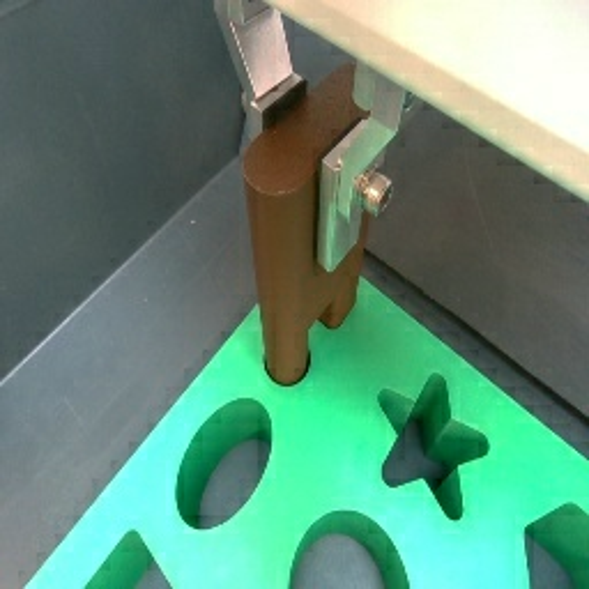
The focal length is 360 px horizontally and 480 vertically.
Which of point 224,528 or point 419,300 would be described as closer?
point 224,528

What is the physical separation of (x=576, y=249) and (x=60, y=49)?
13.99 inches

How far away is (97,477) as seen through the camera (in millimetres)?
231

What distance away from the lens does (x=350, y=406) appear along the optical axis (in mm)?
195

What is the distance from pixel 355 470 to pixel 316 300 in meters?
0.069

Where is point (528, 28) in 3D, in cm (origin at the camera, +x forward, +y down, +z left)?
(6.2, -3.5, -4.2)

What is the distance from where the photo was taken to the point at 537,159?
0.214ft

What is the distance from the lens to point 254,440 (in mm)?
232

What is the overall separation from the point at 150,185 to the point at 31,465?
0.606 feet

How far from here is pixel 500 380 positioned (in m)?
0.250

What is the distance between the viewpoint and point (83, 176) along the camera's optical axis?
27.5cm

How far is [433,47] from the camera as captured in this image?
69 millimetres

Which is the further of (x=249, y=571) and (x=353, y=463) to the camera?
(x=353, y=463)

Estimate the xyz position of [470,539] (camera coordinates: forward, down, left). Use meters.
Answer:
(0.165, 0.085, -0.085)

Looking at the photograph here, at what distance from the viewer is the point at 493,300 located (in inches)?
10.06

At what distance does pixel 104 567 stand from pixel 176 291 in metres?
0.163

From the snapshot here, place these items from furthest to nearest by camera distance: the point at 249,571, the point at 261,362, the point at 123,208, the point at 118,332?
1. the point at 123,208
2. the point at 118,332
3. the point at 261,362
4. the point at 249,571

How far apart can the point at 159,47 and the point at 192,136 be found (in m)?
0.063

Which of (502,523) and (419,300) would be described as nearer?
(502,523)

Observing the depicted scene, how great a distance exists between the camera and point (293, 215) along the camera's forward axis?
0.119 metres

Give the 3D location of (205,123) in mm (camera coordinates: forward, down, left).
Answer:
(340, -122, 78)

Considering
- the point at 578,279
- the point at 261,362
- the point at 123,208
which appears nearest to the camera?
the point at 261,362

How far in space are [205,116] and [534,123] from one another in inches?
12.51
